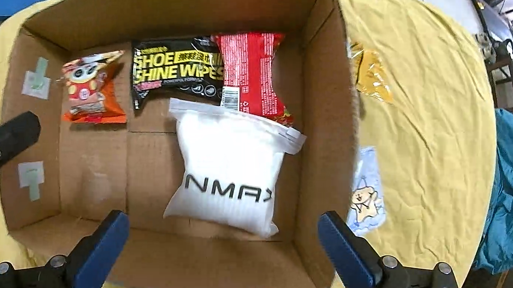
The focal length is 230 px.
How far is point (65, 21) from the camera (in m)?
0.183
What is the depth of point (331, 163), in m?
0.163
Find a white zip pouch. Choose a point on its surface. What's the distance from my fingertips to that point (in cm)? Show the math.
Where the fingertips would meet: pixel (225, 209), depth ≈ 12.9 cm
White zip pouch: pixel (232, 170), depth ≈ 18.6 cm
Ahead = object depth − fingertip depth = 18.6 − 12.9 = 5.7 cm
Right of the fingertips ≈ 0.6 cm
Down from the fingertips ≈ -1.7 cm
Distance = √(ahead² + right² + down²) = √(5.7² + 0.6² + (-1.7)²) = 6.0 cm
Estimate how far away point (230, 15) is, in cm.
20.5
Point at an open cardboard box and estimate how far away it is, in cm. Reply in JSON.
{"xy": [325, 103], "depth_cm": 17.8}
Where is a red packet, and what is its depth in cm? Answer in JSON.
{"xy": [254, 74], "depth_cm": 20.7}
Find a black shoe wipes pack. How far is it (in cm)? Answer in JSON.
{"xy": [176, 70], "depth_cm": 23.0}
